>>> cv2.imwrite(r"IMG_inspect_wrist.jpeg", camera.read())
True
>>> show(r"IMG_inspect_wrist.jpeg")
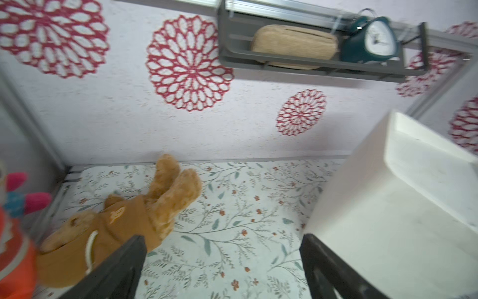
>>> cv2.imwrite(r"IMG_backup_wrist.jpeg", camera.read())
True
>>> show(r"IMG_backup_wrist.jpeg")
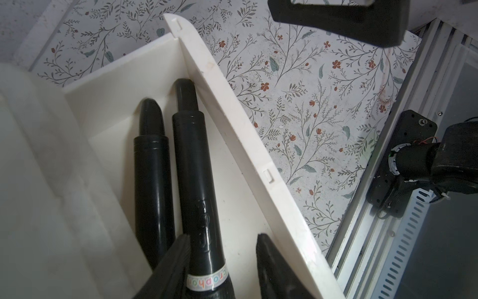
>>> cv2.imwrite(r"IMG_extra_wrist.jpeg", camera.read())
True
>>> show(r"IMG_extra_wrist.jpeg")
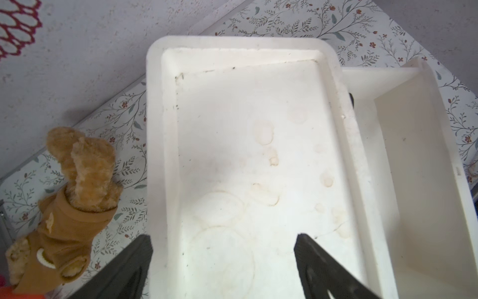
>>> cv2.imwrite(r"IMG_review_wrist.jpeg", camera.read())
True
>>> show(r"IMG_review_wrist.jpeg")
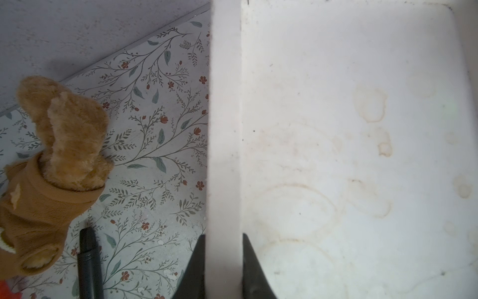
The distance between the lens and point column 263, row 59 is 11.5 cm.
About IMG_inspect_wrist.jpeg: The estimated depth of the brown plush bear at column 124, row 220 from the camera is 31.5 cm.
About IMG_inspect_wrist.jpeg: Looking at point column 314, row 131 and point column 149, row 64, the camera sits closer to point column 149, row 64.
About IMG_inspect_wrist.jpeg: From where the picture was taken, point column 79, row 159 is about 50.9 cm away.
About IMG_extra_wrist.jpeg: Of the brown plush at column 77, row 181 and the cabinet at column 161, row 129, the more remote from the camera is the brown plush.
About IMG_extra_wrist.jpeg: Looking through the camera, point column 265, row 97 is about 17.7 cm away.
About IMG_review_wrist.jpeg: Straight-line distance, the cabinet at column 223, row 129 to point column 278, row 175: 5.2 cm.
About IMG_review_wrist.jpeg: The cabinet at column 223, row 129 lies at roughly 7.5 cm from the camera.
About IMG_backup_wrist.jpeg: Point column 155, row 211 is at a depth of 14.3 cm.
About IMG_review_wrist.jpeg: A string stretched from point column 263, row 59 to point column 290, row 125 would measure 4.6 cm.
